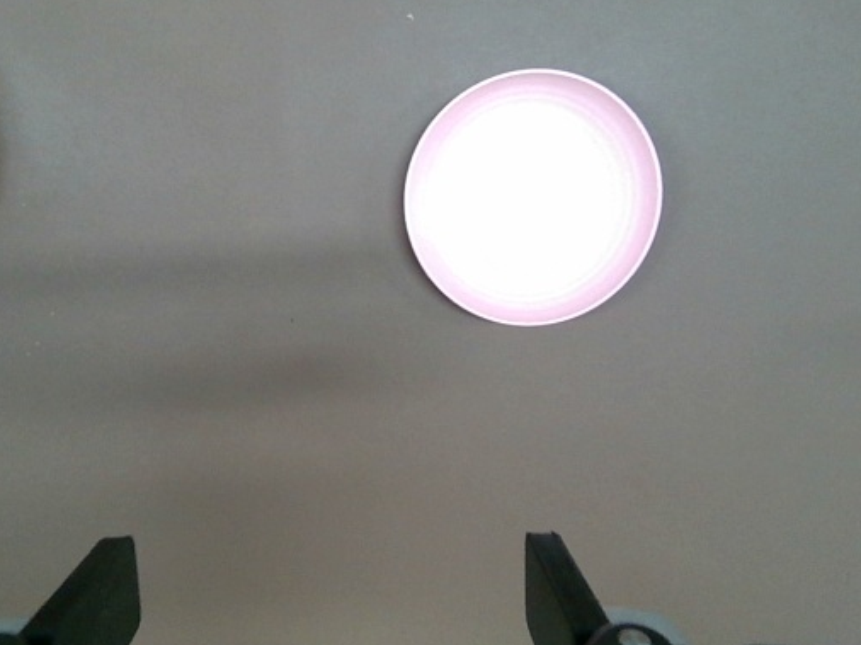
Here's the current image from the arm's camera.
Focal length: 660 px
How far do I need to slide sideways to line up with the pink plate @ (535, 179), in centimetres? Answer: Just about 14.0 cm right.
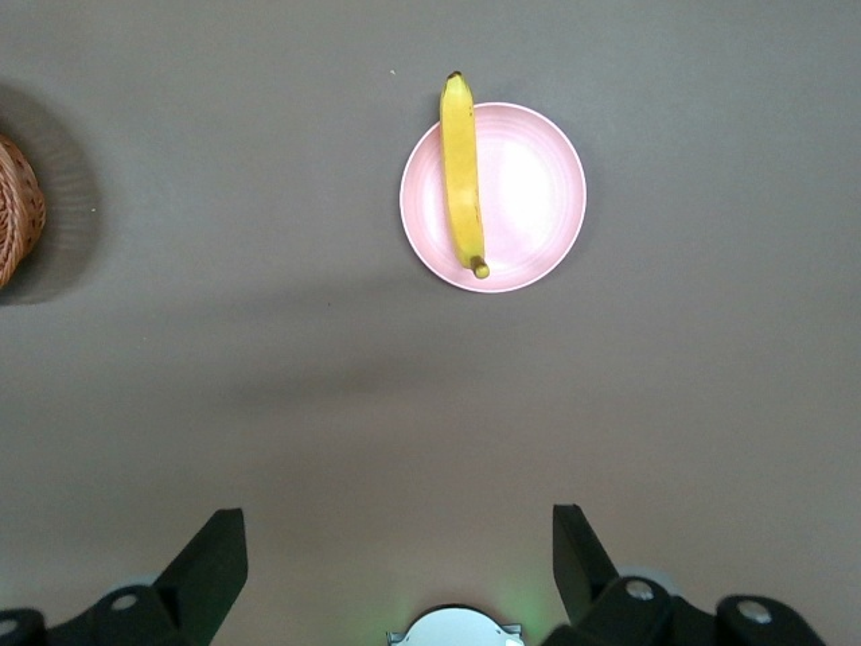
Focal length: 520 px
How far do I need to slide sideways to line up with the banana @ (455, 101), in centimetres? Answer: Just about 3.5 cm right.
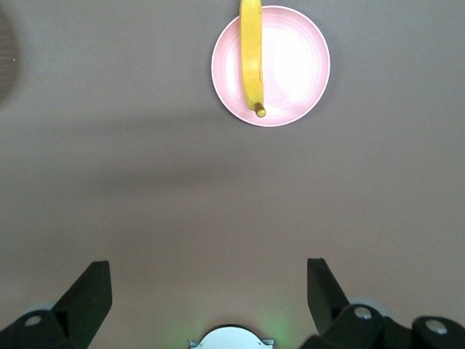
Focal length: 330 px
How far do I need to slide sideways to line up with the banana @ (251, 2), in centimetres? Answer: Just about 4.4 cm right.
